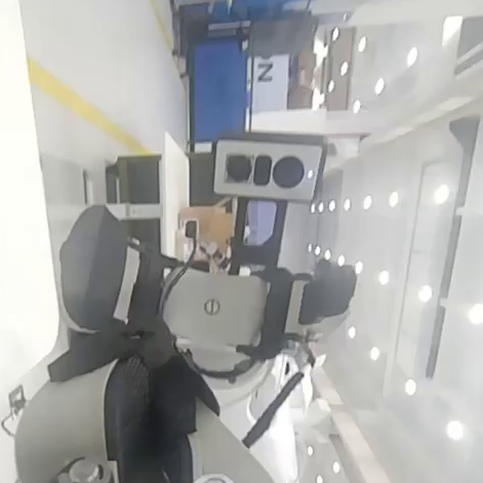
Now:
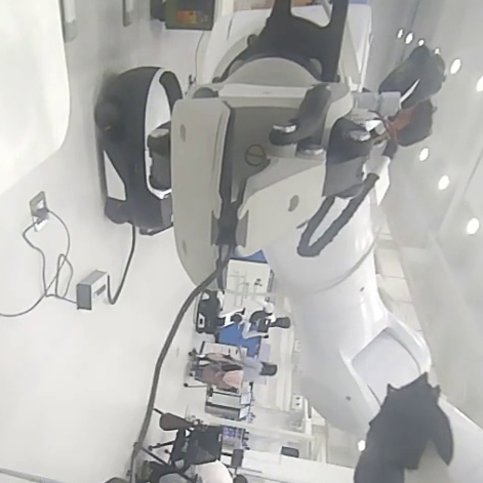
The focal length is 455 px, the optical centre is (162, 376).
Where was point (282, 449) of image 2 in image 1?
out of view
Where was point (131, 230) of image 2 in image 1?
hidden
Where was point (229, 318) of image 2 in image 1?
out of view
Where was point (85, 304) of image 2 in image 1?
out of view
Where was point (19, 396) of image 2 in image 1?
out of view
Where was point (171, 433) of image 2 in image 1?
out of view
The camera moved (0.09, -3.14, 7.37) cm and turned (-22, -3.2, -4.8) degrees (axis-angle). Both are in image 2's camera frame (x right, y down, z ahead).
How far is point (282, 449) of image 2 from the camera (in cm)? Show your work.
Match in image 1: out of view, so can't triangulate
Depth by eye ~ 556.7 cm
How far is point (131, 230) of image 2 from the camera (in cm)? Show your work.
Match in image 1: hidden, so can't triangulate
Depth by eye ~ 275.7 cm
